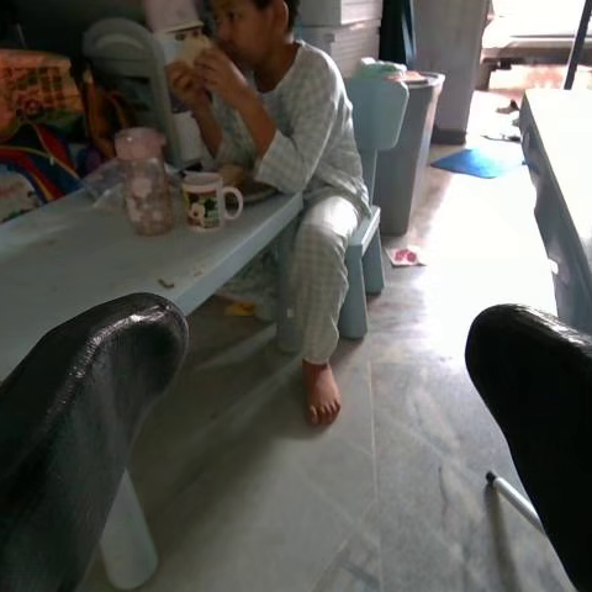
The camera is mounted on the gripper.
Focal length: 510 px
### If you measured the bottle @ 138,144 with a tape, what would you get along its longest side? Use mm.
194 millimetres, roughly.

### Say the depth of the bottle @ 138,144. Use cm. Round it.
Somewhere near 89 centimetres.

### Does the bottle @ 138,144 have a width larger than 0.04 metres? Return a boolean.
True

